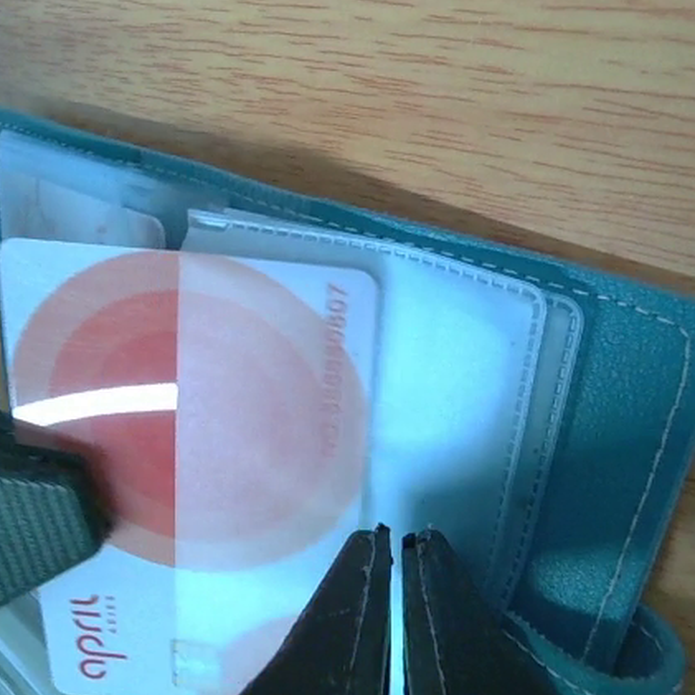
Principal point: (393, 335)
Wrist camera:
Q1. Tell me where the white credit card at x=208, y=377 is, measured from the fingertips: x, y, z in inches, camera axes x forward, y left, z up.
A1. 0.0, 1.1, 1.1

